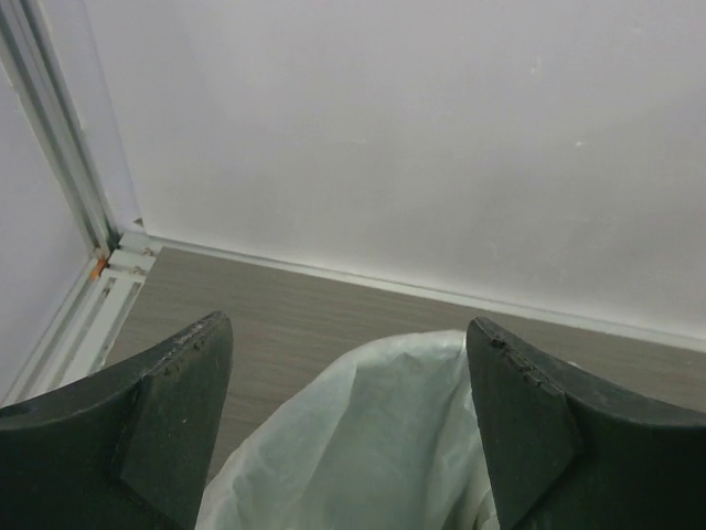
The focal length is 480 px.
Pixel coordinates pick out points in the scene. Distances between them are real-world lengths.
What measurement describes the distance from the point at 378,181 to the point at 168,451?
41.0cm

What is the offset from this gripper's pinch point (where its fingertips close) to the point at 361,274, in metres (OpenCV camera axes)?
(0.012, -0.007, 0.444)

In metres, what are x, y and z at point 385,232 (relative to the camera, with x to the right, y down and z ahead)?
(0.037, -0.036, 0.538)

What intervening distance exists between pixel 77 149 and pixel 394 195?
1.078 feet

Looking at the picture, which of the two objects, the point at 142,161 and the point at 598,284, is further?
the point at 598,284

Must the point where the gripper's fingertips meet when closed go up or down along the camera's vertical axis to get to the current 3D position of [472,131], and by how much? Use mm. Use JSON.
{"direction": "up", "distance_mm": 139}

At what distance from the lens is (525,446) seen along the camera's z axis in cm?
9.7

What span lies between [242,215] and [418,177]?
20.7cm

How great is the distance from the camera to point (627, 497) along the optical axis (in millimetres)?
61

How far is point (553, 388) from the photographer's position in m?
0.085

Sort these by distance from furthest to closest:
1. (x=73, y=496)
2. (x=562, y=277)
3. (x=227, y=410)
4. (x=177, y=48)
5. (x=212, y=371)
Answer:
(x=562, y=277), (x=227, y=410), (x=177, y=48), (x=212, y=371), (x=73, y=496)

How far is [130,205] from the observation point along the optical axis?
559 mm

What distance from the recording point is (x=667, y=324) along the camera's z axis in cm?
60.1

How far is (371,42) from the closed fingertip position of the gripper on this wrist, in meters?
0.302

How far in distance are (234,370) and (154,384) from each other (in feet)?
1.361

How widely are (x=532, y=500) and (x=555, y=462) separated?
0.62 inches

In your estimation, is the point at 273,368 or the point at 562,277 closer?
the point at 273,368

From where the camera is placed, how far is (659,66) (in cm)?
36.4

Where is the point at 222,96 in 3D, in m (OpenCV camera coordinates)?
(-0.119, -0.152, 0.432)

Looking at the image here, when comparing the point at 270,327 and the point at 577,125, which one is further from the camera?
the point at 270,327

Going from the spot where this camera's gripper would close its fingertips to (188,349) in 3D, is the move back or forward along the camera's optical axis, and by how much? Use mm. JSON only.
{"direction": "back", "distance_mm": 38}

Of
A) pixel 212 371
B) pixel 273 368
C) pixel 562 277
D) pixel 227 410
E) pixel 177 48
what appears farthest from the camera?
pixel 562 277

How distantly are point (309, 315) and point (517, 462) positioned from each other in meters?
0.451

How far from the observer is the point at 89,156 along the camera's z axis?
502 mm

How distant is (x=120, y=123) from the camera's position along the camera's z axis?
47.0cm

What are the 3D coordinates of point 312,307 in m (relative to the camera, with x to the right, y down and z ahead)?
(-0.046, 0.049, 0.550)

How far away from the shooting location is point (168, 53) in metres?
0.408
